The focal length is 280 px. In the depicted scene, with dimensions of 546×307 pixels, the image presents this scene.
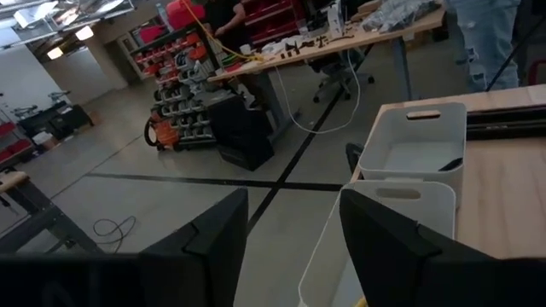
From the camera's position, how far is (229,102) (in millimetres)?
2102

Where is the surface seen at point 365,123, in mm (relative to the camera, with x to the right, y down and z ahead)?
(758, -274, 2304)

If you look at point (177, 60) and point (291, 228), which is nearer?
point (291, 228)

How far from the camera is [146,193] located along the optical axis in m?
2.75

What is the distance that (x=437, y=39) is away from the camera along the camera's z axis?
3.21 m

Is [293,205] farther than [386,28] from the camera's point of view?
Yes

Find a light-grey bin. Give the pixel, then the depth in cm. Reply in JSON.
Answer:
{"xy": [417, 158], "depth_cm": 50.3}

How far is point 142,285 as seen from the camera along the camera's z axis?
0.116 feet

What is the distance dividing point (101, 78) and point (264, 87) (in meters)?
4.48

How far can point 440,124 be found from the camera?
49.9cm

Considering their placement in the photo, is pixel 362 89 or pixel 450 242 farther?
pixel 362 89

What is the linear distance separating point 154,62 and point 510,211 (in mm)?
2969

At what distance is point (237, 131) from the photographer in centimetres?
221.4

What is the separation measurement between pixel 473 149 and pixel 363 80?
8.875 ft

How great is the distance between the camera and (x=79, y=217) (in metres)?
2.83

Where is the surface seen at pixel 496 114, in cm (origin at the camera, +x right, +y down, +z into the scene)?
(40.0, -7.5, 49.3)

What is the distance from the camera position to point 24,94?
4944mm

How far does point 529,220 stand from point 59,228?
8.375 ft
